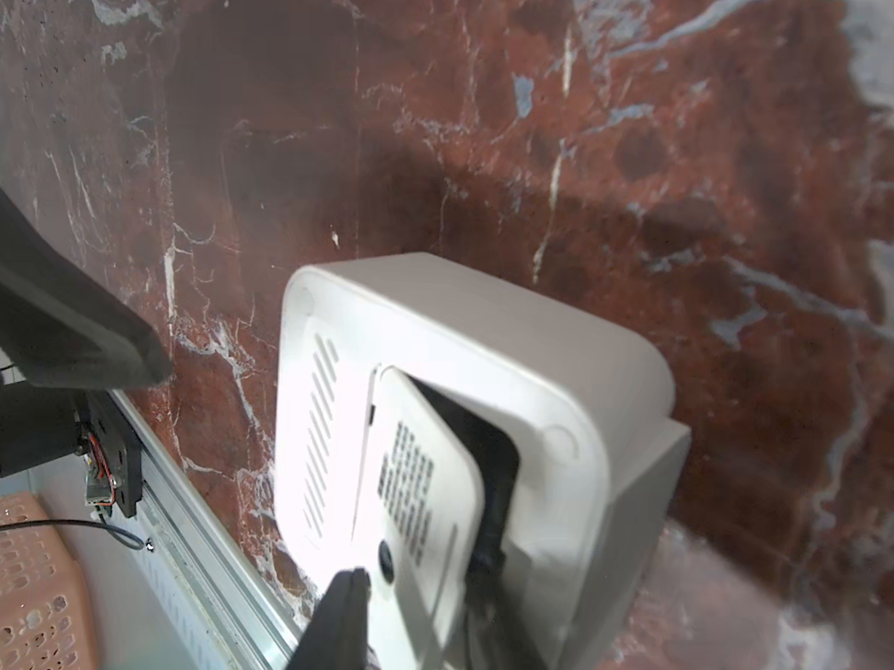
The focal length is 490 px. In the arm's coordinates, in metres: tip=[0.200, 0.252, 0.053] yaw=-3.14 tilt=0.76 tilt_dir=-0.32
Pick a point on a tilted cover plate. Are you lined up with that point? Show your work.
Tilted cover plate: at (413, 500)
Spot straight below the gripper: (416, 589)
Error right in the picture ≈ -0.003 m
Error up in the picture ≈ 0.016 m
Picture right, in the arm's axes = (cos(yaw), sin(yaw)) = (cos(-3.14), sin(-3.14)) = (-1.000, -0.002)
Picture up, in the arm's axes = (-sin(yaw), cos(yaw)) = (0.002, -1.000)
Move = error right × picture right + error up × picture up = -0.003 × (-1.000, -0.002) + 0.016 × (0.002, -1.000) = (0.003, -0.016) m
Goal = tip + move = (0.200, 0.252) + (0.003, -0.016) = (0.203, 0.236) m
Distance to move = √(0.003² + (-0.016)²) = 0.016 m
Lined up (within 0.02 m)? 0.016 < 0.02, so yes
